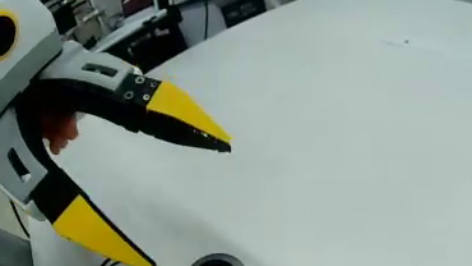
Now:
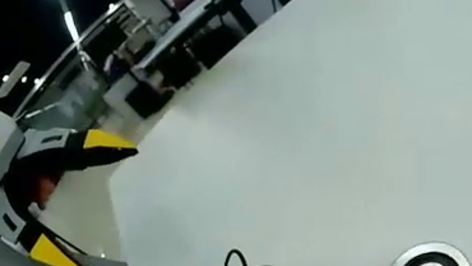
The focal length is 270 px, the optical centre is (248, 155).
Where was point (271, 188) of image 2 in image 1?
[141, 198]
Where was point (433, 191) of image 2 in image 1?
[253, 221]
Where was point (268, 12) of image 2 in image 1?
[213, 31]
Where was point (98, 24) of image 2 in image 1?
[55, 3]
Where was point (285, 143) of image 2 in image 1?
[162, 164]
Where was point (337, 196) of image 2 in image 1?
[183, 212]
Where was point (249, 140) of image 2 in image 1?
[139, 155]
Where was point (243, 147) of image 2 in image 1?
[132, 161]
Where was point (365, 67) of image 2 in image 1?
[246, 111]
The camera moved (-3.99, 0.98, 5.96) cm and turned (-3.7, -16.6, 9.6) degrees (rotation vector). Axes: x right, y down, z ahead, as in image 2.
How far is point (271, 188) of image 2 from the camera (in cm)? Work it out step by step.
Same point in image 1: (141, 198)
Lens distortion: too large to triangulate
Depth ≈ 21.0 cm
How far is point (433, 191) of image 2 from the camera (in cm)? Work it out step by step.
Same point in image 1: (253, 221)
Lens distortion: too large to triangulate
Depth ≈ 12.8 cm
